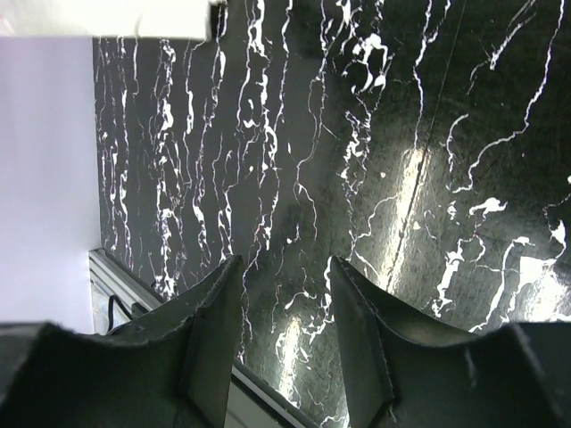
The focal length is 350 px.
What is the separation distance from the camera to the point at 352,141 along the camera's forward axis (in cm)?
29.8

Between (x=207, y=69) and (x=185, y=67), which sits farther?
(x=185, y=67)

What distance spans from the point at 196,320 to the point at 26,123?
0.701 metres

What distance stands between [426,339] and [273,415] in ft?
1.441

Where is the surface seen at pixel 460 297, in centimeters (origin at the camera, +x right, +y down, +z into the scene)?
(12.9, 6.0, 26.2)

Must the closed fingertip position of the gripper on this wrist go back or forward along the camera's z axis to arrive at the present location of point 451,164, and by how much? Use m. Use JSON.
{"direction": "forward", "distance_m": 0.101}

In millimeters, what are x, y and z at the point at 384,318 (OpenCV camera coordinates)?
(22, 23, 81)

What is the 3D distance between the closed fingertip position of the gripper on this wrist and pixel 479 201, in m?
0.167

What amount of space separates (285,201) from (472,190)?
176 mm

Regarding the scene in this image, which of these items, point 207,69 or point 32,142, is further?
point 32,142

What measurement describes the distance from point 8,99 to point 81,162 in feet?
0.504

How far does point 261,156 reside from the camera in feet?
1.220

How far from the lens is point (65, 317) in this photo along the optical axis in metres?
0.775

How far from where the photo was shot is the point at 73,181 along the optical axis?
27.05 inches

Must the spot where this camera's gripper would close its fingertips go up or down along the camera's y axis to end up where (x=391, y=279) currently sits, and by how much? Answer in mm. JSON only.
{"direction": "down", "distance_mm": 33}

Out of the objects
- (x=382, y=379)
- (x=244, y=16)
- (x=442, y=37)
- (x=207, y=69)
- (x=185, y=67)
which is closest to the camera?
(x=382, y=379)

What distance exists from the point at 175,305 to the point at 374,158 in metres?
0.232

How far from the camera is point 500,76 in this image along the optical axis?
0.222 m

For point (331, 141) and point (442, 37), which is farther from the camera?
point (331, 141)

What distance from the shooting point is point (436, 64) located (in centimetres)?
24.5

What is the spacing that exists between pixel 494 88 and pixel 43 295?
852 mm

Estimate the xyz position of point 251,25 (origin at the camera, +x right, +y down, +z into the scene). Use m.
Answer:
(-0.038, -0.194, 0.350)

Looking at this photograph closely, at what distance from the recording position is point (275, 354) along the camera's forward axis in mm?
413

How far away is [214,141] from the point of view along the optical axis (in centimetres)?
41.8

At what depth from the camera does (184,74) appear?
43.4cm

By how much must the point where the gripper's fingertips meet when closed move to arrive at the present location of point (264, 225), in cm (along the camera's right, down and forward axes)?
(-2.5, -1.1, 23.8)

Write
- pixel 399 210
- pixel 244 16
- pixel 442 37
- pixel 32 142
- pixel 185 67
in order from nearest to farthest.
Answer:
1. pixel 442 37
2. pixel 399 210
3. pixel 244 16
4. pixel 185 67
5. pixel 32 142
